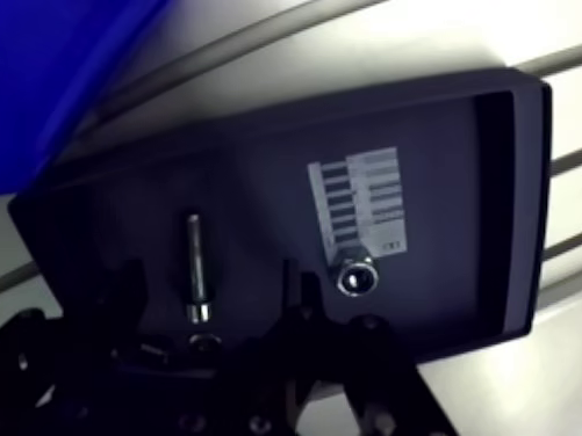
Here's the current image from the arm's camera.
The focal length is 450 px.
* **sensor-to-spot at pixel <196, 278> distance:** 18.6 centimeters
* **the spot at pixel <306, 75> range from camera:** 16.3 centimeters
* **the spot at pixel <526, 101> camera distance:** 13.9 centimeters
